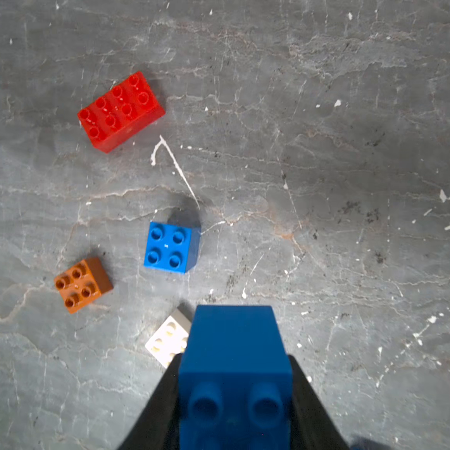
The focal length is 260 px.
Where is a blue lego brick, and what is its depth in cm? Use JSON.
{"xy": [236, 368], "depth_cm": 7.4}
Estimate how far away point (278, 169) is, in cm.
22.1
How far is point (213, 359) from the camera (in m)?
0.077
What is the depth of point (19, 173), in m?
0.233
